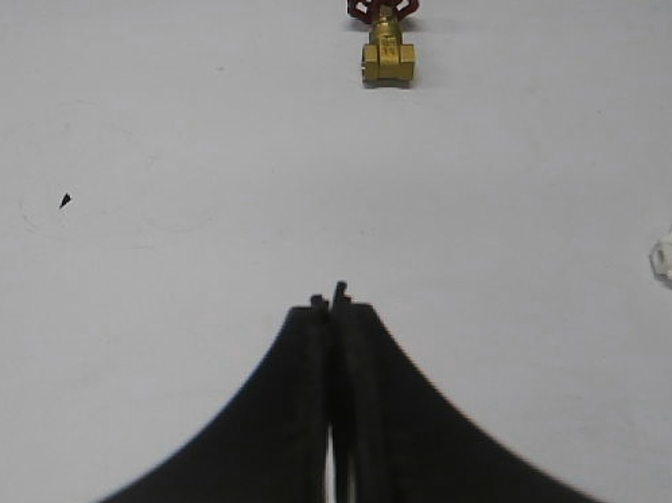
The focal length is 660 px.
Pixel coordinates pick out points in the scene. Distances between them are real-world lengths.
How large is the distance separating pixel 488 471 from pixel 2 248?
368 mm

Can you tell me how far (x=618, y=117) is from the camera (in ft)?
1.462

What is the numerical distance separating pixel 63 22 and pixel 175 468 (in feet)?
1.584

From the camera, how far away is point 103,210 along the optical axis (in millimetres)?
391

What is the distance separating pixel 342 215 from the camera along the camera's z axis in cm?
39.7

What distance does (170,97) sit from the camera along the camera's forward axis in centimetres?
44.0

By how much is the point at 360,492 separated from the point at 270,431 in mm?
12

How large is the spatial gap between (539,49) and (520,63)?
0.074 ft

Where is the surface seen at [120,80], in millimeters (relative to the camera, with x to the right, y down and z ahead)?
(-148, -118, 446)

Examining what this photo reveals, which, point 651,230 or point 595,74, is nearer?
point 651,230

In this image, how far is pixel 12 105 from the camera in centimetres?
43.0

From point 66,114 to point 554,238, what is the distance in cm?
31.8

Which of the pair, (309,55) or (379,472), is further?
(309,55)

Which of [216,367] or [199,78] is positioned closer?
[216,367]

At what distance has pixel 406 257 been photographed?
384mm

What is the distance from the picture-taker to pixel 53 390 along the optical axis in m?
0.335

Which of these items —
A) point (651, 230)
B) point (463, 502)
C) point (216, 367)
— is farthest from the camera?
point (651, 230)

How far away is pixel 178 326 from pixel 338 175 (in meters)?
0.135

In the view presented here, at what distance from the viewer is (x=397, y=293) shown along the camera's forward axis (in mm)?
371

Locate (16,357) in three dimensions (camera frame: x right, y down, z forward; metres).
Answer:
(-0.163, 0.054, 0.343)

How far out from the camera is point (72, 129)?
422 mm

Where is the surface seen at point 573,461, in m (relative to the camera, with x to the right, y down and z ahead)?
(0.113, 0.100, 0.328)

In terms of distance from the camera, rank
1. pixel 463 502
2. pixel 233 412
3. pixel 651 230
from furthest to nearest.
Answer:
pixel 651 230 → pixel 233 412 → pixel 463 502
